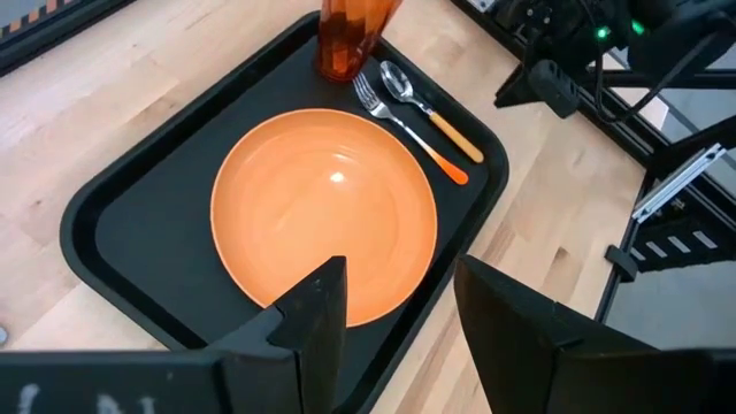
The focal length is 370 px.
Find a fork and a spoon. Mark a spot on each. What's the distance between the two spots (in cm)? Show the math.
Fork: pixel (372, 102), depth ≈ 49.7 cm
Spoon: pixel (397, 82), depth ≈ 51.5 cm
Offset in the image plane ≈ 4.9 cm
Depth offset = 51.5 - 49.7 = 1.8 cm
Total distance = √(offset in the image plane² + depth offset²) = √(4.9² + 1.8²) = 5.2 cm
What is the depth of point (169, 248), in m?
0.375
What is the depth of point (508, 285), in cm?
8.2
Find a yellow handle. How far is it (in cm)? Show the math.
Position in the image: (461, 142)
Edges: (432, 114), (482, 161)
Size in pixels = √((482 - 432)² + (161 - 114)²) = 69 px
Physical size ≈ 9.6 cm
Distance from the camera = focal length × physical size / size in pixels = 370 × 9.6 / 69 = 51.5 cm
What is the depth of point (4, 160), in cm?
35.5
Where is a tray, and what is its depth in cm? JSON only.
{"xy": [136, 236], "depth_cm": 36.9}
